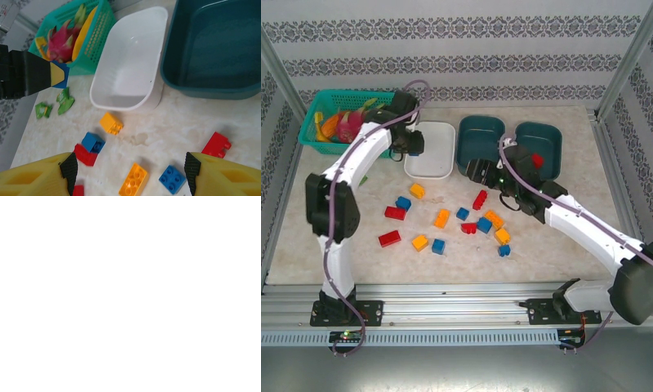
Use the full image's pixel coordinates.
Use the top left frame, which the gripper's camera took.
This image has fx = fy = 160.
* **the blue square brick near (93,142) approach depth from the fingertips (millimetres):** 212
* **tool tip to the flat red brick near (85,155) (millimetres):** 312
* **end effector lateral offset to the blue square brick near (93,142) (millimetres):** left by 83
